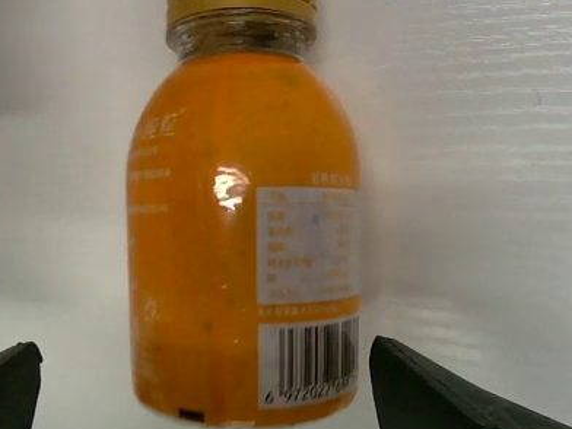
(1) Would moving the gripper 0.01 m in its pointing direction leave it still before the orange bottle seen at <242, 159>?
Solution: yes
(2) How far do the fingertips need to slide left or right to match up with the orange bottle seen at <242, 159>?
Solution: 0.010 m to the right
